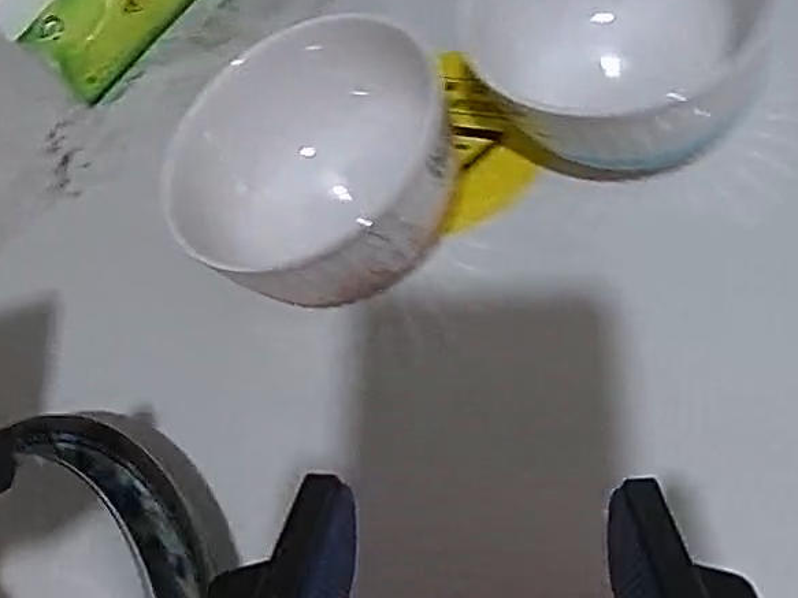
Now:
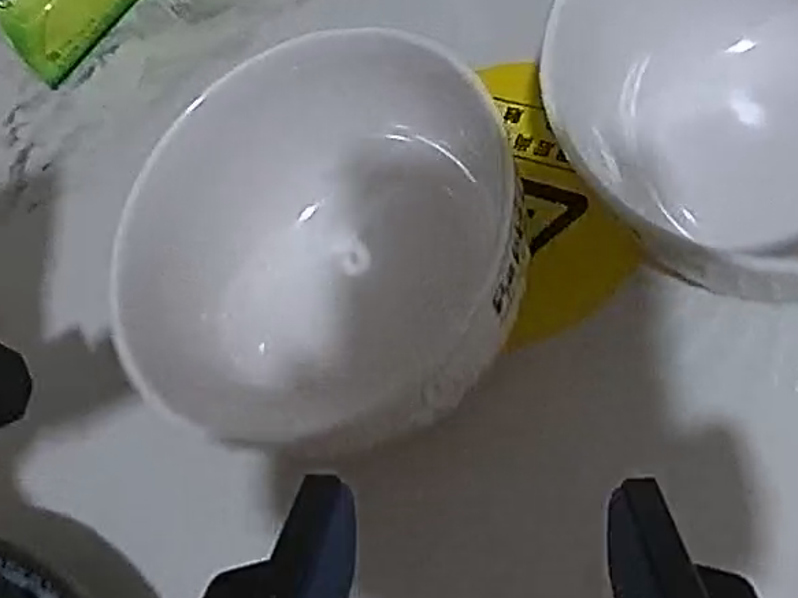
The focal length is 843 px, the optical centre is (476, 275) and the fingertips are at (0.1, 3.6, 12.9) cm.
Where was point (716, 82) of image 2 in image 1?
[588, 44]
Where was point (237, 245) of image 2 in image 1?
[250, 183]
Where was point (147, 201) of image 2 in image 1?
[188, 141]
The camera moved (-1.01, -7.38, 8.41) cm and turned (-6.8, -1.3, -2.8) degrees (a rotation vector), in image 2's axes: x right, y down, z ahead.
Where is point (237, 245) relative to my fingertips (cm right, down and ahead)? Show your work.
Same point in image 1: (250, 183)
Lens distortion: small
Corrected for the turn = (250, 183) rotated by (6.8, 1.3, 2.8) degrees = (273, 70)
Shift in y = 70 - 245 = -175 px
Pixels from centre = 70 - 275 = -205 px
Depth = (focal length × move down - pixels from centre × move ahead) / shift = (843 × (-7.38) - (-205) × 8.41) / (-175) = (-6221.34 - (-1724.05)) / (-175) = -4497.29 / (-175) = 25.7 cm
Right of the camera ≈ -7.5 cm
Down from the camera ≈ -0.9 cm
From the fingertips = (right, down, depth) - fingertips = (-7.5, -0.9, 25.7) - (0.1, 3.6, 12.9) = (-7.6, -4.5, 12.8) cm
If I closed now, would that point be between the fingertips? no
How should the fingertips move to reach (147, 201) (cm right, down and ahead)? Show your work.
Same point in image 1: (188, 141)
Lens distortion: large, but it mostly cancels out here
Corrected for the turn = (188, 141) rotated by (6.8, 1.3, 2.8) degrees = (211, 23)
Shift in y = 23 - 201 = -178 px
Pixels from centre = 23 - 275 = -252 px
Depth = (focal length × move down - pixels from centre × move ahead) / shift = (843 × (-7.38) - (-252) × 8.41) / (-178) = (-6221.34 - (-2119.32)) / (-178) = -4102.02 / (-178) = 23.0 cm
Right of the camera ≈ -9.5 cm
Down from the camera ≈ -2.1 cm
From the fingertips = (right, down, depth) - fingertips = (-9.5, -2.1, 23.0) - (0.1, 3.6, 12.9) = (-9.6, -5.7, 10.1) cm
If I closed now, would that point be between the fingertips? no
